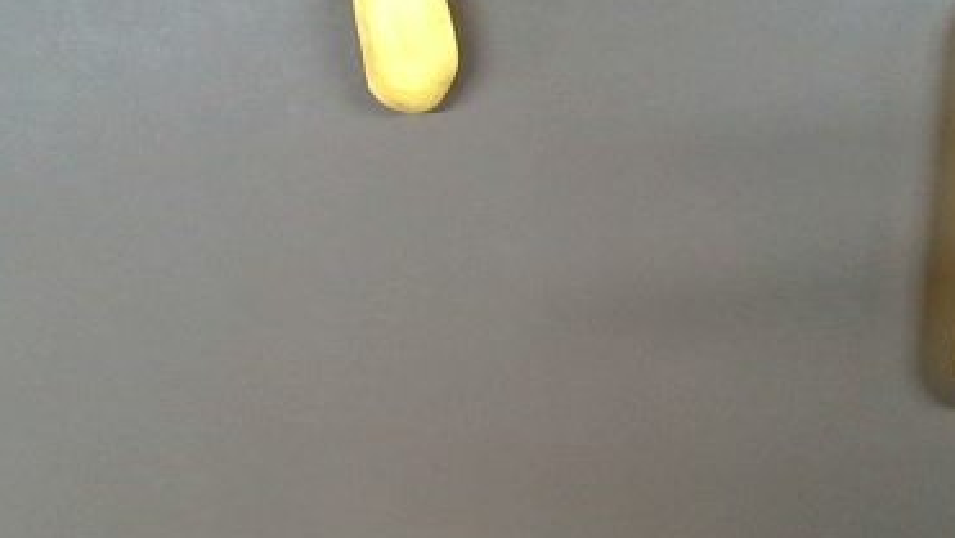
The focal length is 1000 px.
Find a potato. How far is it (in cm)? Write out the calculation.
Pixel: (402, 32)
Edge pixels: (356, 38), (455, 19)
Apparent size = √((455 - 356)² + (38 - 19)²) = 101 px
True size ≈ 5.6 cm
Depth = focal length × true size / apparent size = 1000 × 5.6 / 101 = 55.4 cm
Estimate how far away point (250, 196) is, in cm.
61.7
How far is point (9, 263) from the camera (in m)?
0.629
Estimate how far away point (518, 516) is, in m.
0.655
